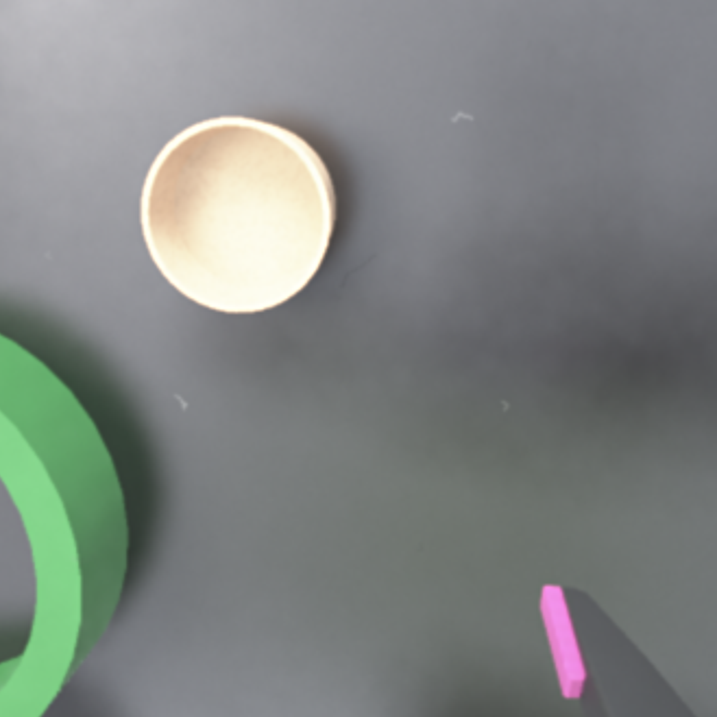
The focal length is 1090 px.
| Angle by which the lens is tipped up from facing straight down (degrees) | 19 deg |
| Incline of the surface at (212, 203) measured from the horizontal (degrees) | 0 deg |
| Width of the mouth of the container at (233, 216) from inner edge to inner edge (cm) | 3.4 cm |
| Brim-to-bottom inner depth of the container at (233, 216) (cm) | 1.1 cm |
